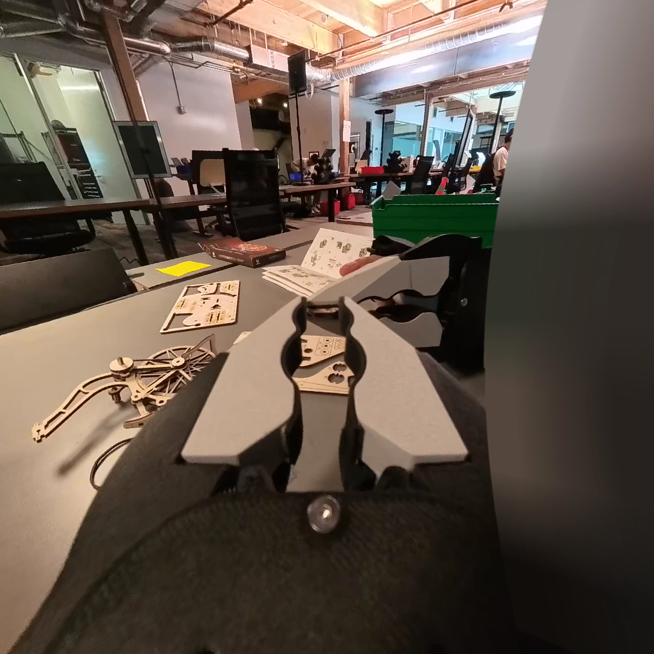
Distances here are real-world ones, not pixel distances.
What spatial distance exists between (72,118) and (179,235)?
109.79 inches

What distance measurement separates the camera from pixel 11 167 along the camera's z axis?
2128 mm

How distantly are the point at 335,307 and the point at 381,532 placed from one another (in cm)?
11.8

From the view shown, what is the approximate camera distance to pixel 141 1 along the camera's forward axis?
314.0 cm

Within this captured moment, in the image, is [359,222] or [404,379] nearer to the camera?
[404,379]

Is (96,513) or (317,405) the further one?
(317,405)

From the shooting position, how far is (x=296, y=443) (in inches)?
2.94

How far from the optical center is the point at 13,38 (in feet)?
11.74

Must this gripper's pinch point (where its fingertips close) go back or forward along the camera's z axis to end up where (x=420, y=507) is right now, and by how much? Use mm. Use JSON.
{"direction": "back", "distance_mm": 101}

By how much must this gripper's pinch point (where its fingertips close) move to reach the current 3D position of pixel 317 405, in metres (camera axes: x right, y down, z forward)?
(-0.008, 0.080, 0.076)

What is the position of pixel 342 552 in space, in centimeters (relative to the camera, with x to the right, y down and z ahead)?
(0.3, 3.7, 4.5)

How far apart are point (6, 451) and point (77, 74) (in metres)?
7.10

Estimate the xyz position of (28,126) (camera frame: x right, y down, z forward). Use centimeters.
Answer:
(-445.3, -299.9, 409.8)

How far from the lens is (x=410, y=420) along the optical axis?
0.237ft

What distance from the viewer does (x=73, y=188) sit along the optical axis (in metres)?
4.88

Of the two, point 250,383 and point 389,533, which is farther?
point 250,383

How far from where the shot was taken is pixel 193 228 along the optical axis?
494.9 cm

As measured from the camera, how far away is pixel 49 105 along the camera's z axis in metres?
4.30

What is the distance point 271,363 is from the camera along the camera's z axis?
90 mm

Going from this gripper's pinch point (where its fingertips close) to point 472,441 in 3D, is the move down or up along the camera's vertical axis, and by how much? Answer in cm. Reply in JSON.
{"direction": "down", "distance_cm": 4.3}

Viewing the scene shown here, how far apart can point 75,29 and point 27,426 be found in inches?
228.36

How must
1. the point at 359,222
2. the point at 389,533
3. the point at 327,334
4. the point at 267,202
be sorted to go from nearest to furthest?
the point at 389,533 < the point at 327,334 < the point at 359,222 < the point at 267,202

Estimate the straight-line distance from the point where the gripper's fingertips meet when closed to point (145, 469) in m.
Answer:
0.11

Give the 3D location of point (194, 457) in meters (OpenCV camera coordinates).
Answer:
(-0.030, 0.030, 0.063)

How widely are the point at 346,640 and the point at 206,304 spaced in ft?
1.37

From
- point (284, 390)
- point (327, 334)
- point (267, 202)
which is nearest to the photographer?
point (284, 390)

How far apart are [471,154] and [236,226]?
4717mm
